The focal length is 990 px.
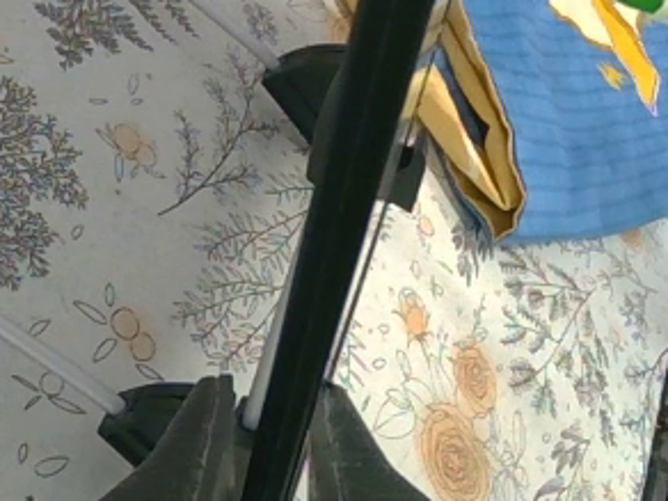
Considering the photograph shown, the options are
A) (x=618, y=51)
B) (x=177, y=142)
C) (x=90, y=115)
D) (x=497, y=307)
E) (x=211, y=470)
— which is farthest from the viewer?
(x=618, y=51)

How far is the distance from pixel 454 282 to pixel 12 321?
209mm

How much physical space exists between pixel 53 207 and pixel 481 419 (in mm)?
193

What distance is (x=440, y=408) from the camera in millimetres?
363

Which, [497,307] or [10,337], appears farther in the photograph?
[497,307]

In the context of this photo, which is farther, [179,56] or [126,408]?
[179,56]

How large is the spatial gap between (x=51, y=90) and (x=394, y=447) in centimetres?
16.1

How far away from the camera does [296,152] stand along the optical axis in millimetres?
359

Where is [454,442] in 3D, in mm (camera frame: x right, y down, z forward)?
(43, 70, 361)

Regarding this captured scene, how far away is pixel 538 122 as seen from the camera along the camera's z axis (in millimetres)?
458

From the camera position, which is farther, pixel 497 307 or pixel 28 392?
pixel 497 307

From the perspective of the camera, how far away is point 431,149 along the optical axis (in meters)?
0.429

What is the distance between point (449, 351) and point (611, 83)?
303 mm

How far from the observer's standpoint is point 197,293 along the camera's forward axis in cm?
29.3

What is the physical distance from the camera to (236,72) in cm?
35.0

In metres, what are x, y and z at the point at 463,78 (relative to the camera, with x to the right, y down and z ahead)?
(0.055, -0.074, 0.430)

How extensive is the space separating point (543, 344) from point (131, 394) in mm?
233

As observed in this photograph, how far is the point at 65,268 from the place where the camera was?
260mm

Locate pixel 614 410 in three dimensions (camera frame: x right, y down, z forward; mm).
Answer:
(132, 76, 468)

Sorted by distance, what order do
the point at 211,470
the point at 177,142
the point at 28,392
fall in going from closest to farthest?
1. the point at 211,470
2. the point at 28,392
3. the point at 177,142

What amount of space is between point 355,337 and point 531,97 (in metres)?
0.176

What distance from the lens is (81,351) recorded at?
253 millimetres

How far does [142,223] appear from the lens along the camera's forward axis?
0.946 ft
